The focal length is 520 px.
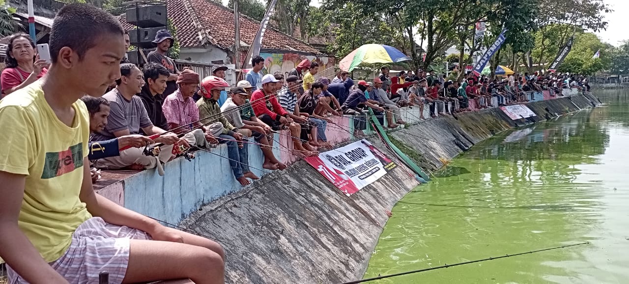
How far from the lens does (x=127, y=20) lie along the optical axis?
778 centimetres

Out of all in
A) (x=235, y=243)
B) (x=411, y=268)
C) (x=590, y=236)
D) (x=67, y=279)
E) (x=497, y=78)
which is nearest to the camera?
(x=67, y=279)

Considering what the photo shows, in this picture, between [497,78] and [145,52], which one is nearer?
[145,52]

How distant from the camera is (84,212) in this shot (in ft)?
7.66

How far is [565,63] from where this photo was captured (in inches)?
2021

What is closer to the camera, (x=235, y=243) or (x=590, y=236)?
(x=235, y=243)

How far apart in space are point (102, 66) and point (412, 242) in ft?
22.2

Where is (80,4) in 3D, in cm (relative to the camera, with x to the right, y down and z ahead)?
(-98, -57, 219)

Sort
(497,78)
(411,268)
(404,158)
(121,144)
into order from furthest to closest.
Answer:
1. (497,78)
2. (404,158)
3. (411,268)
4. (121,144)

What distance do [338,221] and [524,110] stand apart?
2248 centimetres

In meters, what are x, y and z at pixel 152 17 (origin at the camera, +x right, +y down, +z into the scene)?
(-2.31, -1.77, 7.42)

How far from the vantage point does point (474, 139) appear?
1936 cm

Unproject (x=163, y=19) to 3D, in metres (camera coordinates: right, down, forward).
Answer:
(-2.18, -1.77, 7.57)

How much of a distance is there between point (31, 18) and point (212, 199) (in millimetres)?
3537

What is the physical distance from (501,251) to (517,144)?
39.9 ft

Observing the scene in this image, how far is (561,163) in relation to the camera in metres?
15.0

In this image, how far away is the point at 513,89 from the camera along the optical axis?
28781 mm

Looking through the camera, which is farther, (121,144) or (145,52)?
(145,52)

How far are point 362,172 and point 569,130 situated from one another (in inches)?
673

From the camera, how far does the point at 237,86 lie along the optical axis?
695cm

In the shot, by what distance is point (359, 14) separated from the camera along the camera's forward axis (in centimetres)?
2002

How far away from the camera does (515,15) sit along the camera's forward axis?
1950cm

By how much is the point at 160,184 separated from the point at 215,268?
288cm
